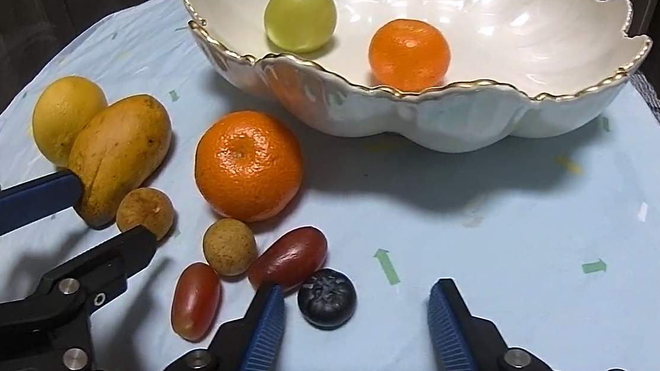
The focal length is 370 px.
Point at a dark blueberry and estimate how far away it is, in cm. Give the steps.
Pixel: (326, 298)
Edge pixels: (312, 273), (342, 325)
Apparent size = sqrt((342 - 312)^2 + (325 - 273)^2) = 60 px
Real size ≈ 2.1 cm
Depth = focal length * real size / apparent size = 370 * 2.1 / 60 = 12.9 cm
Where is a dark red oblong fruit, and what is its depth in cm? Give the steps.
Pixel: (290, 256)
Edge pixels: (254, 287), (323, 235)
Apparent size = sqrt((323 - 254)^2 + (287 - 235)^2) = 86 px
Real size ≈ 3.2 cm
Depth = focal length * real size / apparent size = 370 * 3.2 / 86 = 13.8 cm
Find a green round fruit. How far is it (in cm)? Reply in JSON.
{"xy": [299, 16], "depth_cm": 20.3}
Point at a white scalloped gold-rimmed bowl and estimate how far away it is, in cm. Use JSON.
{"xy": [558, 117], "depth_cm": 12.7}
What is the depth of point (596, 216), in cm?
14.7
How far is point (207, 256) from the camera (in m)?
0.13
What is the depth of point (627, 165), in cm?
16.5
